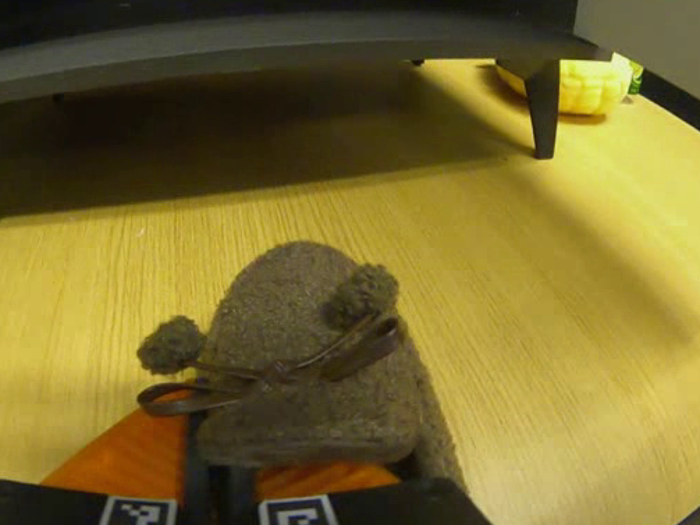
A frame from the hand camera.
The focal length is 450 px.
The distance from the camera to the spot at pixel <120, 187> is 30.1 cm.
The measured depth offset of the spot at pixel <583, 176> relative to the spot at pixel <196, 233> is 9.4 cm.
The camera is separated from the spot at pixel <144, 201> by 29.2 cm.
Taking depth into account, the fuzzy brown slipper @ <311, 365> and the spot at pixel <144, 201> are 23.1 cm apart.
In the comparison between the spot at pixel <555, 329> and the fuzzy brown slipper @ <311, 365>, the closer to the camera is the fuzzy brown slipper @ <311, 365>.
